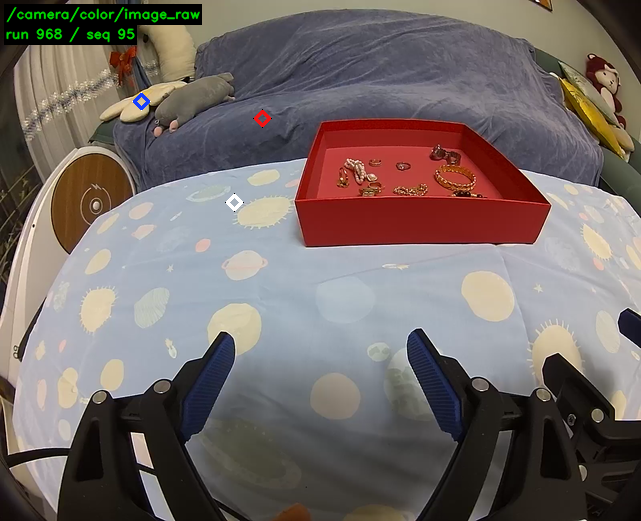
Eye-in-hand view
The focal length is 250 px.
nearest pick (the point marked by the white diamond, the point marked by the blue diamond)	The point marked by the white diamond
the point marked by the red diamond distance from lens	28.4 in
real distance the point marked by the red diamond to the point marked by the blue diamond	28.6 in
